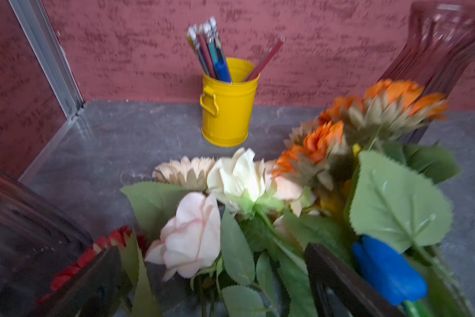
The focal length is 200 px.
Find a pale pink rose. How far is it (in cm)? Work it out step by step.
Pixel: (193, 233)
Endpoints: (166, 223), (217, 257)
Span in the image = √((217 - 166)² + (257 - 223)²) = 61 px
True span ≈ 5.1 cm
Depth = focal length × true span / span in the image = 200 × 5.1 / 61 = 16.7 cm
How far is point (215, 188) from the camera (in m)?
0.220
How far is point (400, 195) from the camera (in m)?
0.163
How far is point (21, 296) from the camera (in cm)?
13.1
